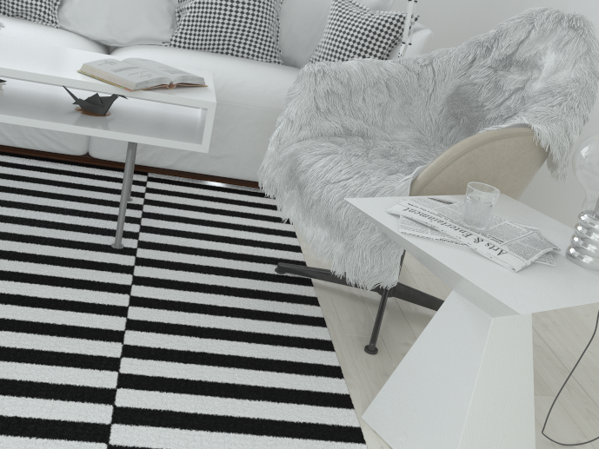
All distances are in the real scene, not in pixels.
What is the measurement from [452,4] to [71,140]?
2.17 meters

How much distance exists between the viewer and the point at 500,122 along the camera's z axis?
7.68 feet

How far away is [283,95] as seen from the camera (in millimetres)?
3067

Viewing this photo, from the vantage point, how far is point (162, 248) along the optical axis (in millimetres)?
2478

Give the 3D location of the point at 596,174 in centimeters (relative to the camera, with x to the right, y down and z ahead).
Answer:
(56, -9, 146)

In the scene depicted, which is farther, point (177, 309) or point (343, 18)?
point (343, 18)

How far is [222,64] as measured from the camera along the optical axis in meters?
3.15

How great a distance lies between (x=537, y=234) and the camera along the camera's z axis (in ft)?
5.34

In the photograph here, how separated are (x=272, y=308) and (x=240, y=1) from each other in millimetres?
1640

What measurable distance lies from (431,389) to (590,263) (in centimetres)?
43

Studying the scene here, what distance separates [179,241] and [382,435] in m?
1.08

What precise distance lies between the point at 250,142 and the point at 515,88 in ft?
3.70

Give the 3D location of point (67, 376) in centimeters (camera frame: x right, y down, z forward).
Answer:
(-52, 34, 175)

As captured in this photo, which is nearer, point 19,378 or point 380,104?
point 19,378

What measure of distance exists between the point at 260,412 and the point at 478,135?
0.84 metres

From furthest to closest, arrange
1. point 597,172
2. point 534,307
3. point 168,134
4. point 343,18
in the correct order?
point 343,18 → point 168,134 → point 597,172 → point 534,307

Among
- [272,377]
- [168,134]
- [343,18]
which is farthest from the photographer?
[343,18]

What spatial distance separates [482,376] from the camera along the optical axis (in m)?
1.61

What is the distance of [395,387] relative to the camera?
69.3 inches

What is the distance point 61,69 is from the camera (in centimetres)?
229

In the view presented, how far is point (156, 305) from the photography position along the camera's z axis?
6.98 ft

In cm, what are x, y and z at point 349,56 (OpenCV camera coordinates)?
(21, -70, 319)

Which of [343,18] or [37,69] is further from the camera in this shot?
[343,18]
